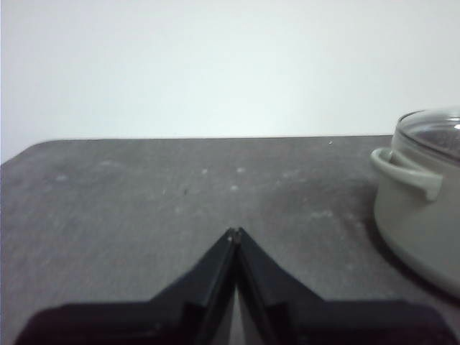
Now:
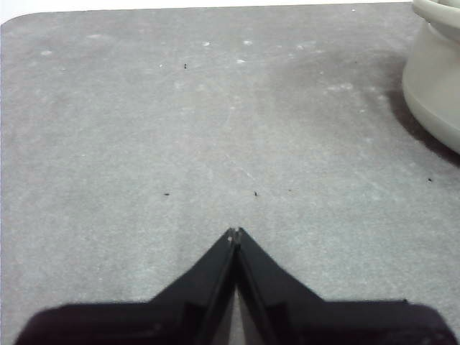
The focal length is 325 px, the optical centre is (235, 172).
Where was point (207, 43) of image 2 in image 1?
[205, 170]
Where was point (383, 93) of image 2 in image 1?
[360, 220]
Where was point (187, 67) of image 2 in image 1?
[187, 193]
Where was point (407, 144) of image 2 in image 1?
[384, 272]
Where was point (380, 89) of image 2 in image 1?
[357, 216]
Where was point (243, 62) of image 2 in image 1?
[236, 188]
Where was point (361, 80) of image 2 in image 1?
[340, 207]
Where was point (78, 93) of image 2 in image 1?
[88, 217]
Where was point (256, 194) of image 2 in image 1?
hidden
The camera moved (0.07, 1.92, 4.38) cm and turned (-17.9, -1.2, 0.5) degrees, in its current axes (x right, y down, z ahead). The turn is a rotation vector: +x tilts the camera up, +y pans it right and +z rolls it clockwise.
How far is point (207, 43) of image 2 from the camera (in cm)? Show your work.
Same point in image 1: (205, 170)
Lens distortion: small
With the camera's turn undone = (205, 170) rotated by (17.9, 1.2, -0.5) degrees = (210, 65)
Disparity in y = 65 − 43 = 22 px
Pixels from centre = 65 − 172 = -107 px
Depth = (focal length × move down − pixels from centre × move ahead) ÷ disparity = (325 × 1.92 − (-107) × 4.38) ÷ 22 = (624 − (-468.66)) ÷ 22 = 1092.66 ÷ 22 = 49.7 cm
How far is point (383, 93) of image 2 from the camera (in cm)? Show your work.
Same point in image 1: (360, 220)
Lens distortion: small
With the camera's turn undone = (360, 220) rotated by (17.9, 1.2, -0.5) degrees = (368, 116)
Disparity in y = 116 − 93 = 23 px
Pixels from centre = 116 − 172 = -56 px
Depth = (focal length × move down − pixels from centre × move ahead) ÷ disparity = (325 × 1.92 − (-56) × 4.38) ÷ 23 = (624 − (-245.28)) ÷ 23 = 869.28 ÷ 23 = 37.8 cm
